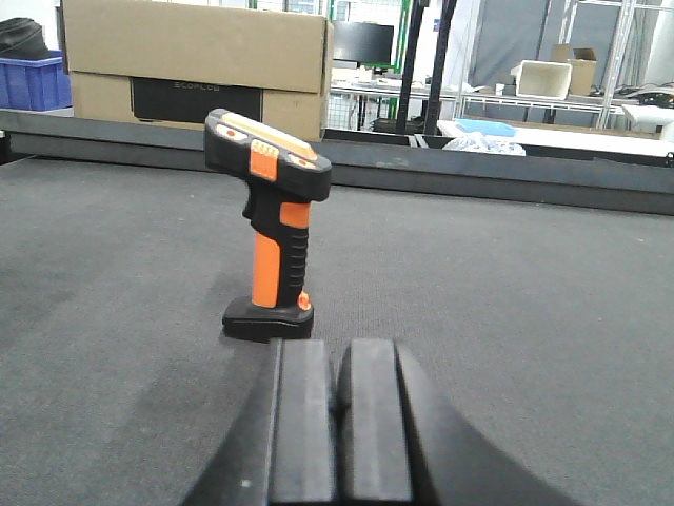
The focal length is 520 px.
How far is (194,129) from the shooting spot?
967 millimetres

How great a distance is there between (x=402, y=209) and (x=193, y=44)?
479 millimetres

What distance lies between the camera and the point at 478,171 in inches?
37.75

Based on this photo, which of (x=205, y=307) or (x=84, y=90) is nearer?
(x=205, y=307)

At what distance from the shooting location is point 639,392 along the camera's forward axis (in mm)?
414

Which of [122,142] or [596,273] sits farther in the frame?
[122,142]

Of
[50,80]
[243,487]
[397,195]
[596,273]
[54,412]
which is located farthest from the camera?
[50,80]

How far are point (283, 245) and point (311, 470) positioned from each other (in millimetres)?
346

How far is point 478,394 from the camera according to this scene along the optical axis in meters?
0.394

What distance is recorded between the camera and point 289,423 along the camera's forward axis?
8.3 centimetres

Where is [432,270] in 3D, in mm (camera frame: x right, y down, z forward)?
(112, 41, 619)

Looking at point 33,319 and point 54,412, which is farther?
point 33,319

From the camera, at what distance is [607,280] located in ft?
2.068

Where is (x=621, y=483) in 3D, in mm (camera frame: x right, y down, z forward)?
(174, 151, 321)

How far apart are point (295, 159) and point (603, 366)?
1.028ft

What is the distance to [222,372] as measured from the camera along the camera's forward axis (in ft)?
1.284

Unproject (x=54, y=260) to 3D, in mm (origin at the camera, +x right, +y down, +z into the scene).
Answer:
(-302, 26, 557)

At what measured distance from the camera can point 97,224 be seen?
67.6 cm

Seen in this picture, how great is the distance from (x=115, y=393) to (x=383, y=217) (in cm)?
51.5

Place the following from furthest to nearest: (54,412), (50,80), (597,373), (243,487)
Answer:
(50,80) → (597,373) → (54,412) → (243,487)

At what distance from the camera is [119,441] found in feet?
1.044

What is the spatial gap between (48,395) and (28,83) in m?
1.578

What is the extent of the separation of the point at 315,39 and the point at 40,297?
655 millimetres
